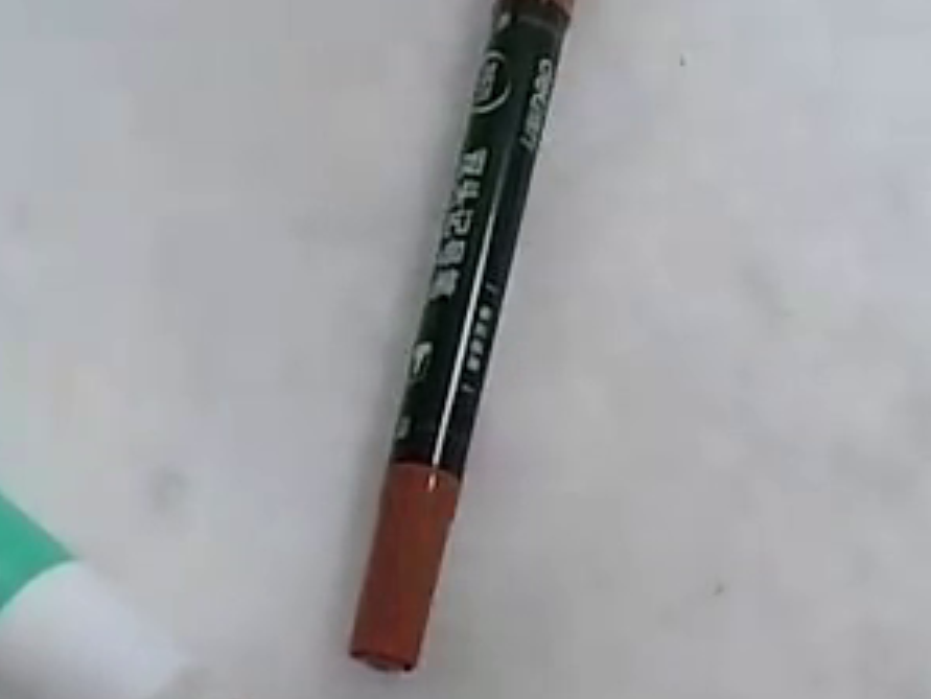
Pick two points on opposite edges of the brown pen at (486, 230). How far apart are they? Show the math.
Actual size ≈ 1.0 cm
Edge pixels: (443, 220), (519, 238)
Size in the image = √((519 − 443)² + (238 − 220)²) = 78 px
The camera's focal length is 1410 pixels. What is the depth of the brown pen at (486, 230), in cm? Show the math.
Depth = focal length × actual size ÷ size in the image = 1410 × 1.0 ÷ 78 = 18.1 cm
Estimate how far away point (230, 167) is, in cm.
20.5
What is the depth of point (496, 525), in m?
0.18
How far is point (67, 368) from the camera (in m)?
0.20
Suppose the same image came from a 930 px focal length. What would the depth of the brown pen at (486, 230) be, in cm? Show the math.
Depth = focal length × actual size ÷ size in the image = 930 × 1.0 ÷ 78 = 11.9 cm
